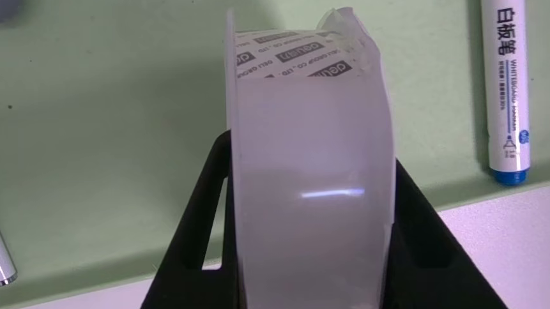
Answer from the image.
[request] which one closer to camera, the point at <439, 237> or the point at <191, 118>?
[reply] point at <439, 237>
[request] The point at <15, 166> to the white translucent tape roll seen at <312, 191>, how far? Measure in metres. Digits only.
[reply] 0.154
[request] Given 0.44 metres, is the point at <15, 166> nearer the camera than that? Reply YES or NO.
[reply] YES
[request] What depth does the camera see the white translucent tape roll seen at <312, 191> at? Measure in metres. Digits only.
[reply] 0.084
[request] What is the true 3D distance from the point at <422, 165> to the point at <325, 103>? Measure in metres. Digits only.
[reply] 0.132
[request] Which has the larger depth value, the point at <111, 213> or the point at <285, 132>?
[reply] point at <111, 213>
[request] From this vantage point, how far off is the point at <422, 165>? Measure in metres. Digits only.
[reply] 0.203
